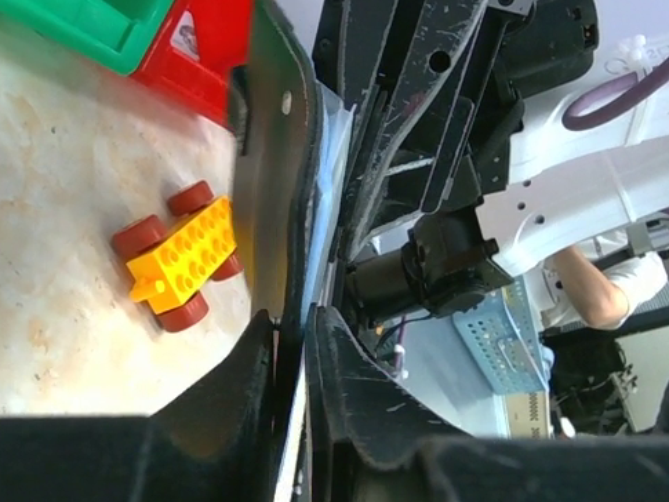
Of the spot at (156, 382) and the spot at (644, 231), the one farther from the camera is the spot at (644, 231).
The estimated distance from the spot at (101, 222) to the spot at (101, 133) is 5.8 centimetres.
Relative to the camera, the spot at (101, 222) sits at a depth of 31.2 centimetres.
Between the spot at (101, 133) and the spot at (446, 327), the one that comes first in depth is the spot at (101, 133).
